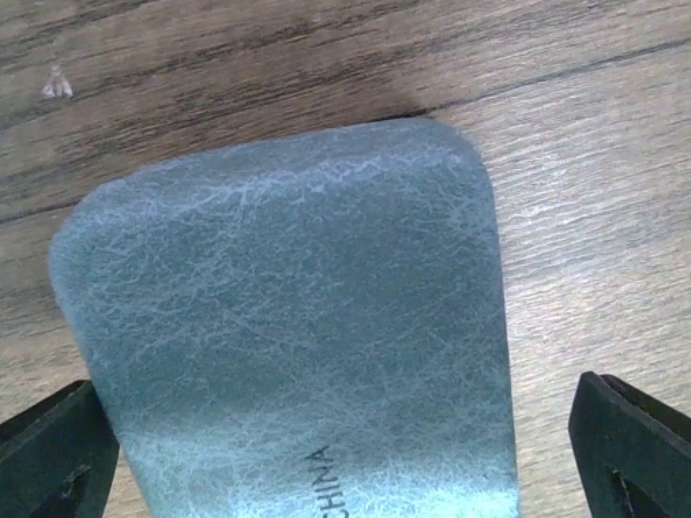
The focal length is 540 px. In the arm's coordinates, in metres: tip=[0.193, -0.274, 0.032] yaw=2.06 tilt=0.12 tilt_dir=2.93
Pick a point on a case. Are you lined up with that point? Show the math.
Case: pixel (296, 331)
Spot straight below the gripper: (345, 407)
Gap right in the picture ~ -0.008 m
Gap up in the picture ~ 0.020 m
Picture right, in the arm's axes = (cos(yaw), sin(yaw)) = (cos(2.06), sin(2.06)) = (-0.470, 0.883)
Picture up, in the arm's axes = (-sin(yaw), cos(yaw)) = (-0.883, -0.470)
Move = gap right * picture right + gap up * picture up = -0.008 * (-0.470, 0.883) + 0.020 * (-0.883, -0.470) = (-0.014, -0.016) m
Target = tip + move = (0.193, -0.274) + (-0.014, -0.016) = (0.179, -0.290) m
Distance to move = sqrt((-0.014)**2 + (-0.016)**2) = 0.021 m
Lined up (within 0.02 m)? 0.021 >= 0.02, so no
